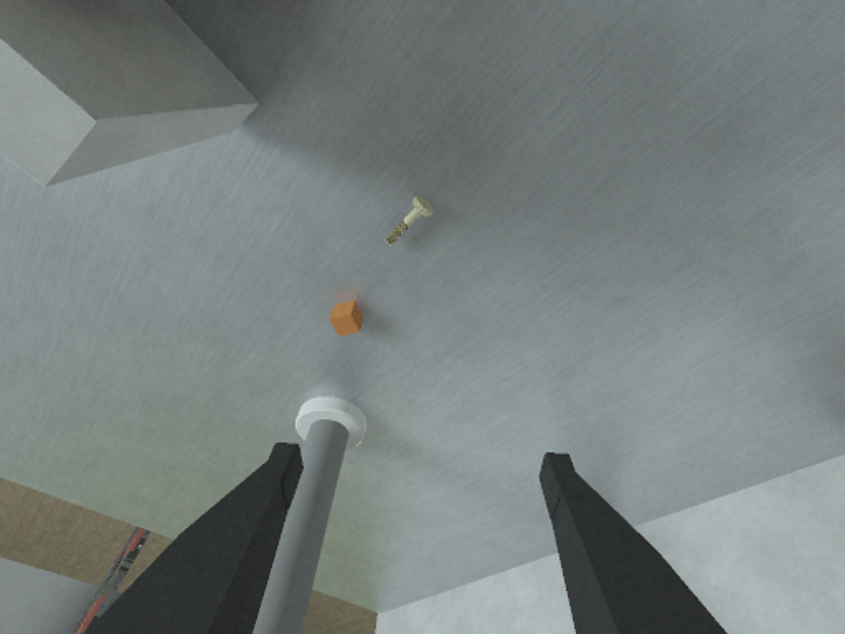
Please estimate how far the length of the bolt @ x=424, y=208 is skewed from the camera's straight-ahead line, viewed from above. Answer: About 37 degrees
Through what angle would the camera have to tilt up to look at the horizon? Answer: About 52 degrees
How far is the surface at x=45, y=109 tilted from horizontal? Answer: About 13 degrees
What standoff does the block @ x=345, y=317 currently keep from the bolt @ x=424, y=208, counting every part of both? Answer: About 81 mm
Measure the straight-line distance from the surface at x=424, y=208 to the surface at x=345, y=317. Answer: About 136 mm
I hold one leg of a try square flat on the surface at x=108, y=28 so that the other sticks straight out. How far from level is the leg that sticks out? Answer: About 13 degrees
